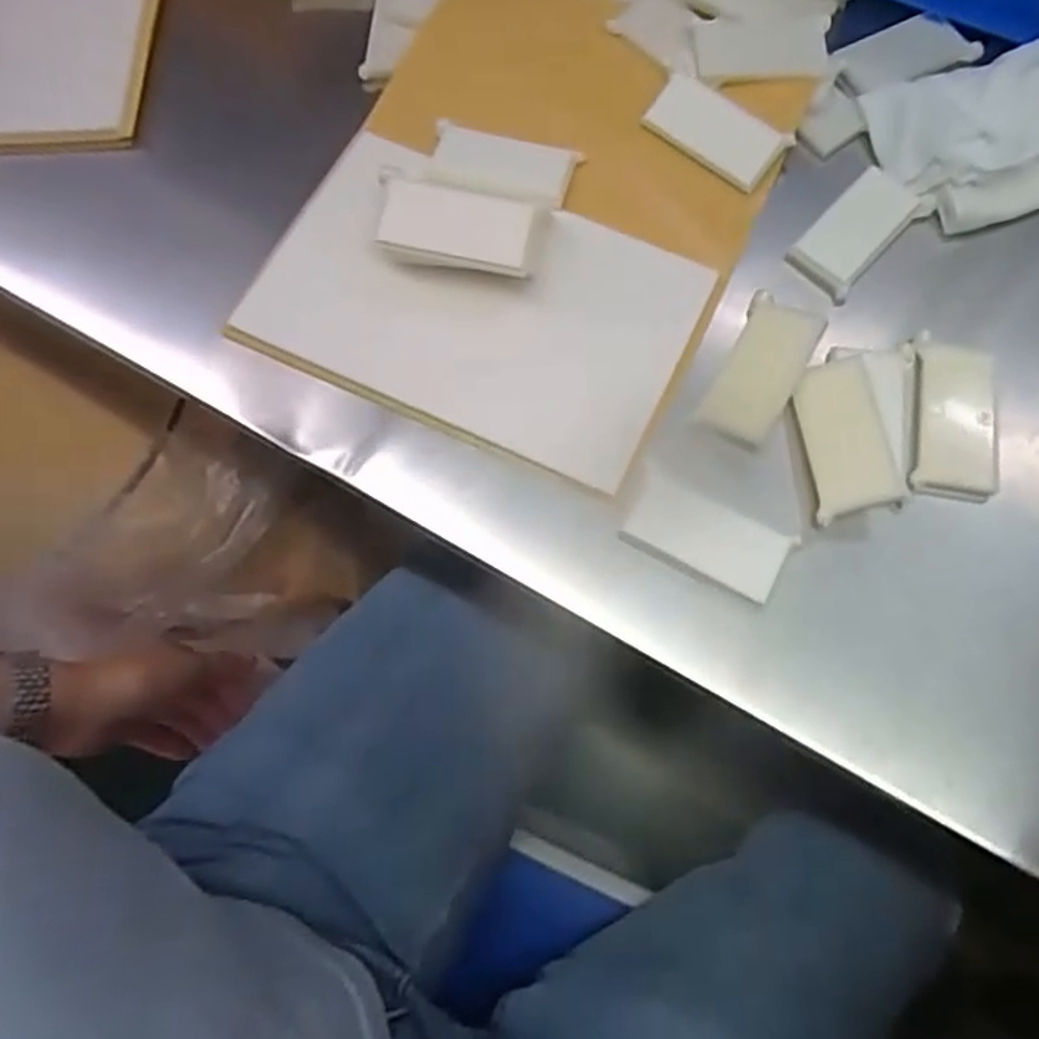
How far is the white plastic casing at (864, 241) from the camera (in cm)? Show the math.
Opposite edges: (901, 183), (810, 280)
Physical size ~ 6.9 cm
Size in the image = sqrt((901 - 810)**2 + (280 - 183)**2) = 133 px
Focal length ~ 860 px
Depth = focal length * physical size / size in the image = 860 * 6.9 / 133 = 44.6 cm
